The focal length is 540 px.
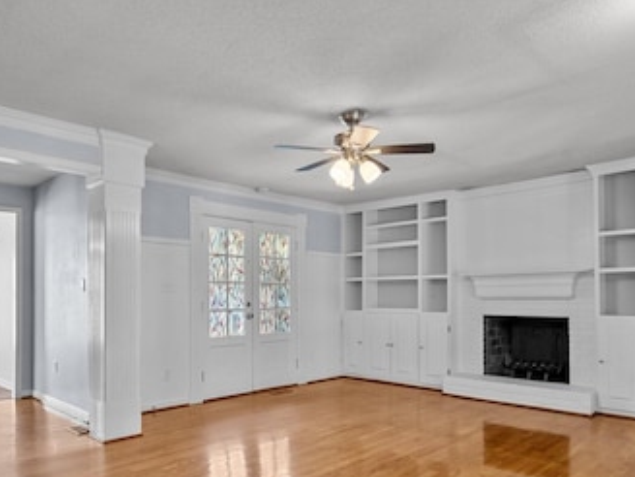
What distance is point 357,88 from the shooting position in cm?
351

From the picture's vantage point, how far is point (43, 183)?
6018 millimetres

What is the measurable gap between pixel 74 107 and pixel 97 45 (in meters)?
1.07

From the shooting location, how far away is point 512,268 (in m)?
6.27

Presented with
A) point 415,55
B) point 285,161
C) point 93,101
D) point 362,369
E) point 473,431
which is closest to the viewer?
point 415,55

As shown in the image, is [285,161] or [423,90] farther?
[285,161]

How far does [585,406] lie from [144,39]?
4.91 m

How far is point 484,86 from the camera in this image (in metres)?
3.52

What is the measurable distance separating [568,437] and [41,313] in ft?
18.0

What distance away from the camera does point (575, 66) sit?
3256mm

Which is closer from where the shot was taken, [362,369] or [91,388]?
[91,388]

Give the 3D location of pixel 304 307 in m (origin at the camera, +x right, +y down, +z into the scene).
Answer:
(-0.18, 0.95, 7.14)

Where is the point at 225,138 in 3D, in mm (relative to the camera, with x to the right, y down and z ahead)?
(-769, -800, 4547)

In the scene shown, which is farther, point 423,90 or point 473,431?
point 473,431

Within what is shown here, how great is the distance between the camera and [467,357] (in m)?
6.52

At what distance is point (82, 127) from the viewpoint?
4.27m

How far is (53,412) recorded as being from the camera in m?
5.25

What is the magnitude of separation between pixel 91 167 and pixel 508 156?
368 cm

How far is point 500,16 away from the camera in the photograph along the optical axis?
2.68m

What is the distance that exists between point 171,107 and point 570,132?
3.11 metres

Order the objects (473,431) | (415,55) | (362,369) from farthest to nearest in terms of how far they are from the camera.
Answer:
(362,369) > (473,431) > (415,55)

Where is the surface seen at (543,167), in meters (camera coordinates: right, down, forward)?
(2.29, -0.69, 5.68)

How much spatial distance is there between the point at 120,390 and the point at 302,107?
2.70m
